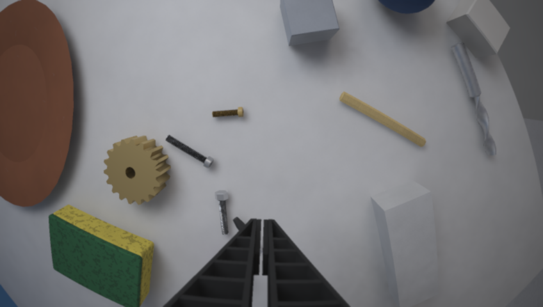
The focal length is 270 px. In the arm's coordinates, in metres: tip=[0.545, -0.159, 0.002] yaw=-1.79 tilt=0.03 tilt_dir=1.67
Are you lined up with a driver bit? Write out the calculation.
Driver bit: pixel (381, 118)
Where the gripper would land: (267, 177)
Offset right in the image ≈ 0.087 m
Offset up in the image ≈ 0.052 m
Image right, in the arm's axes = (cos(yaw), sin(yaw)) = (cos(-1.79), sin(-1.79)) = (-0.217, -0.976)
Image up, in the arm's axes = (-sin(yaw), cos(yaw)) = (0.976, -0.217)
Move = offset right · image right + offset up · image up = 0.087 · (-0.217, -0.976) + 0.052 · (0.976, -0.217) = (0.032, -0.096) m
Goal = tip + move = (0.545, -0.159) + (0.032, -0.096) = (0.577, -0.255) m
Distance to move = √(0.032² + (-0.096)²) = 0.101 m
Lined up (within 0.02 m)? 0.101 ≥ 0.02, so no
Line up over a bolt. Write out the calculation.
Bolt: pixel (223, 210)
Where the gripper would land: (267, 177)
Offset right in the image ≈ -0.034 m
Offset up in the image ≈ -0.027 m
Image right, in the arm's axes = (cos(yaw), sin(yaw)) = (cos(-1.79), sin(-1.79)) = (-0.217, -0.976)
Image up, in the arm's axes = (-sin(yaw), cos(yaw)) = (0.976, -0.217)
Move = offset right · image right + offset up · image up = -0.034 · (-0.217, -0.976) + (-0.027) · (0.976, -0.217) = (-0.019, 0.039) m
Goal = tip + move = (0.545, -0.159) + (-0.019, 0.039) = (0.526, -0.120) m
Distance to move = √((-0.019)² + 0.039²) = 0.043 m
Lined up to begin with (within 0.02 m)? 0.043 ≥ 0.02, so no
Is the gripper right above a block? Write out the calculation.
Block: pixel (308, 20)
Where the gripper would land: (267, 177)
Offset right in the image ≈ 0.024 m
Offset up in the image ≈ 0.115 m
Image right, in the arm's axes = (cos(yaw), sin(yaw)) = (cos(-1.79), sin(-1.79)) = (-0.217, -0.976)
Image up, in the arm's axes = (-sin(yaw), cos(yaw)) = (0.976, -0.217)
Move = offset right · image right + offset up · image up = 0.024 · (-0.217, -0.976) + 0.115 · (0.976, -0.217) = (0.107, -0.048) m
Goal = tip + move = (0.545, -0.159) + (0.107, -0.048) = (0.652, -0.207) m
Distance to move = √(0.107² + (-0.048)²) = 0.117 m
Lined up (within 0.02 m)? 0.117 ≥ 0.02, so no
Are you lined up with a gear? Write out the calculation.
Gear: pixel (143, 166)
Where the gripper would land: (267, 177)
Offset right in the image ≈ -0.094 m
Offset up in the image ≈ 0.010 m
Image right, in the arm's axes = (cos(yaw), sin(yaw)) = (cos(-1.79), sin(-1.79)) = (-0.217, -0.976)
Image up, in the arm's axes = (-sin(yaw), cos(yaw)) = (0.976, -0.217)
Move = offset right · image right + offset up · image up = -0.094 · (-0.217, -0.976) + 0.010 · (0.976, -0.217) = (0.030, 0.090) m
Goal = tip + move = (0.545, -0.159) + (0.030, 0.090) = (0.575, -0.069) m
Distance to move = √(0.030² + 0.090²) = 0.095 m
Lined up (within 0.02 m)? 0.095 ≥ 0.02, so no
